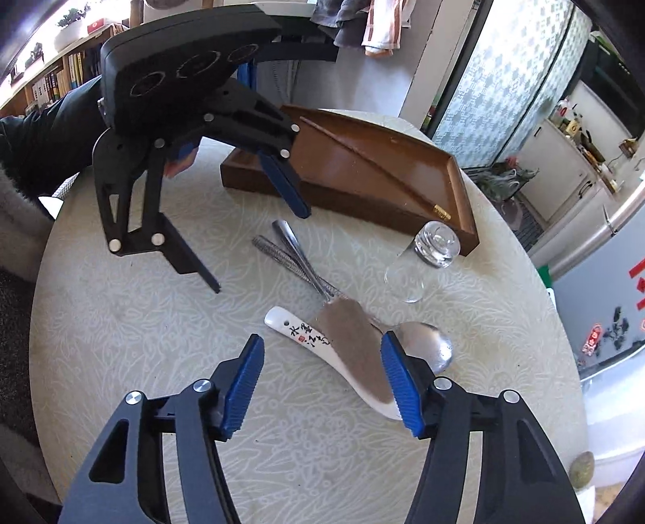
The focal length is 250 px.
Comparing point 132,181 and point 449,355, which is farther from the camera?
point 449,355

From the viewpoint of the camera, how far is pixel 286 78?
0.915 m

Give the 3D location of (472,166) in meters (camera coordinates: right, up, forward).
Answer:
(0.910, 0.642, 1.198)

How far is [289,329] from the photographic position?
165 mm

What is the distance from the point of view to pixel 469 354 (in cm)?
18.7

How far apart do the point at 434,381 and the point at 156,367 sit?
0.177m

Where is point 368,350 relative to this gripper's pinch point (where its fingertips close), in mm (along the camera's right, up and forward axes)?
(31, -18, 36)

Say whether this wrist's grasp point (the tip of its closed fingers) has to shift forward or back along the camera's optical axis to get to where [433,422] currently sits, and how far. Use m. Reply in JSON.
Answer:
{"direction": "back", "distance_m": 0.068}

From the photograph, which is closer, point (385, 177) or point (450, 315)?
point (450, 315)

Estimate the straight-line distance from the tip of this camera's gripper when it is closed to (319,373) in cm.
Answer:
4.8

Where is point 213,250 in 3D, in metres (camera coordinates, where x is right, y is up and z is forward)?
(-0.093, 0.019, 0.197)

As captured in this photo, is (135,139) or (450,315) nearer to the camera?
(135,139)

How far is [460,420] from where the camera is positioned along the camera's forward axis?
0.180 ft

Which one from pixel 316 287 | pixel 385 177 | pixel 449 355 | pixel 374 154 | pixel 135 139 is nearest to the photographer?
pixel 135 139

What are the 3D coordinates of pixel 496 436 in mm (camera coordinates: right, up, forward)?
(54, -51, 49)

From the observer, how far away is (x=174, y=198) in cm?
21.8

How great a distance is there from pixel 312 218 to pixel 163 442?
22.9cm

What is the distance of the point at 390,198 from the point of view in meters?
0.251

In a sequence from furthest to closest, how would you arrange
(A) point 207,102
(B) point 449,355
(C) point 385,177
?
(C) point 385,177
(B) point 449,355
(A) point 207,102

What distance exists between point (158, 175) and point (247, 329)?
0.120m

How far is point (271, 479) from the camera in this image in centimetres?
12.0

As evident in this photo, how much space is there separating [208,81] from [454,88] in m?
0.913

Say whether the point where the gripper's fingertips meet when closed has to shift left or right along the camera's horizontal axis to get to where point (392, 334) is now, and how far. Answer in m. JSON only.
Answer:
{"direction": "right", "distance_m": 0.032}

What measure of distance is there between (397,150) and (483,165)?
56.20 inches

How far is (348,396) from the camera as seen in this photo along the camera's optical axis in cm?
15.8

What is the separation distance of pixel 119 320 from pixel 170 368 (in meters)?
0.065

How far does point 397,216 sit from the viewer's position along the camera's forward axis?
22.6 cm
